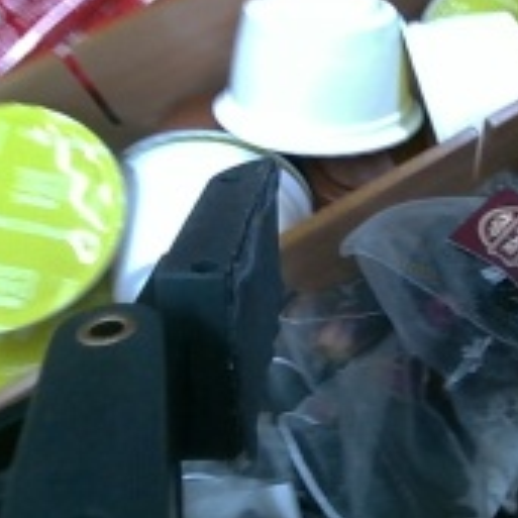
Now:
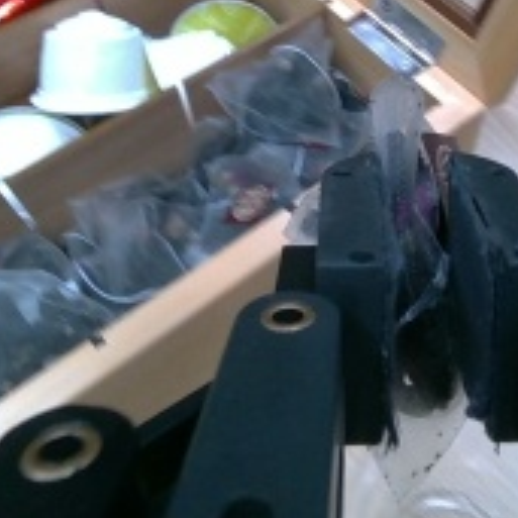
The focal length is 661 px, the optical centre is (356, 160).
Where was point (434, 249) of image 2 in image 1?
moved
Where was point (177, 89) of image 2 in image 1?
[476, 136]
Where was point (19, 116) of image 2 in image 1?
[200, 144]
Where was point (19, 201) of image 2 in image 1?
hidden
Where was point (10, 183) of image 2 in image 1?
hidden
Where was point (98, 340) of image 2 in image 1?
out of view
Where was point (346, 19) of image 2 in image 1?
out of view
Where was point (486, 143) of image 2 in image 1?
out of view
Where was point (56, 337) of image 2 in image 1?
out of view
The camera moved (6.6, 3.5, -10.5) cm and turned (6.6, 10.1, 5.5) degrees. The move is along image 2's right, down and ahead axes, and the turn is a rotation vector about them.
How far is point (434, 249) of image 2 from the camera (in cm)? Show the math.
In image 1: it moved, so can't triangulate
Estimated depth ~ 9.3 cm
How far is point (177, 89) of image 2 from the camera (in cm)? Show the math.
In image 1: (476, 136)
Lens distortion: small
With the camera's turn undone = (476, 136) rotated by (-6.6, -10.1, -5.5) degrees = (359, 206)
Disparity in x = 359 - 177 = 182 px
Pixels from centre = 359 - 356 = 3 px
Depth = (focal length * move right - pixels from centre * move ahead) / disparity = (661 * 6.6 - 3 * (-10.5)) / 182 = (4362.6 - (-31.5)) / 182 = 4394.1 / 182 = 24.1 cm
